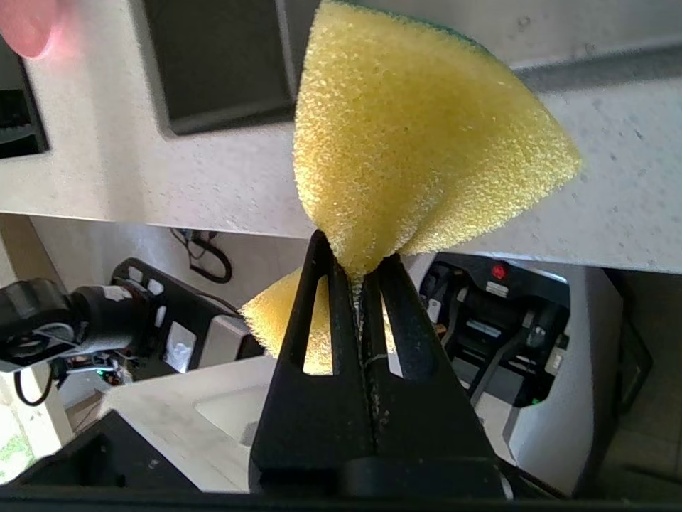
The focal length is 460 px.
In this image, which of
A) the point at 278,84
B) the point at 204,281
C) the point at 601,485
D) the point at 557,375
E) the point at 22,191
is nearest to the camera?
the point at 278,84

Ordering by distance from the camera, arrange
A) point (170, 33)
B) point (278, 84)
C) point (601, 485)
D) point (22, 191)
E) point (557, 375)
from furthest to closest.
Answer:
point (601, 485) → point (557, 375) → point (22, 191) → point (278, 84) → point (170, 33)

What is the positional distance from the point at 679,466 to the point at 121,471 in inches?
52.64

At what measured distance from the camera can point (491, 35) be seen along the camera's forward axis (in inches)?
18.86

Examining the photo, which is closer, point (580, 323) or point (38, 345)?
point (38, 345)

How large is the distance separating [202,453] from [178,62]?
0.394 m

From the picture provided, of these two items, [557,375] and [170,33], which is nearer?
[170,33]

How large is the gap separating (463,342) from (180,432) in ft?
2.748

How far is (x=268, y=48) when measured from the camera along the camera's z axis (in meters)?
0.559

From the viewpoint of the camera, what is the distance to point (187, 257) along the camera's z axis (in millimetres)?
2040

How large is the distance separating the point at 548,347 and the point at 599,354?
160 mm

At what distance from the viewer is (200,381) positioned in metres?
0.377

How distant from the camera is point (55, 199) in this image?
2.261 ft

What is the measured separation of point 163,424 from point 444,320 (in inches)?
35.11

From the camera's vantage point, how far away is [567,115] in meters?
0.270

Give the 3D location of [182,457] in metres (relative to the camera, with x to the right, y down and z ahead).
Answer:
(-0.097, 0.123, 0.272)

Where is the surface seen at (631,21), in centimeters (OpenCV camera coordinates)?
(25.4, -20.5, 41.6)

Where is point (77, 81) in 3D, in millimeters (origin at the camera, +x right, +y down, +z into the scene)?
(-335, -221, 551)

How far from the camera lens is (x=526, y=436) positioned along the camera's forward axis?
3.468ft

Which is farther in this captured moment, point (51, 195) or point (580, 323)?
point (580, 323)

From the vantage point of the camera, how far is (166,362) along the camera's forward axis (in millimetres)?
610

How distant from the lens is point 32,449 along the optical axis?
1.386 m

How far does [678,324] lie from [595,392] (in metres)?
0.278
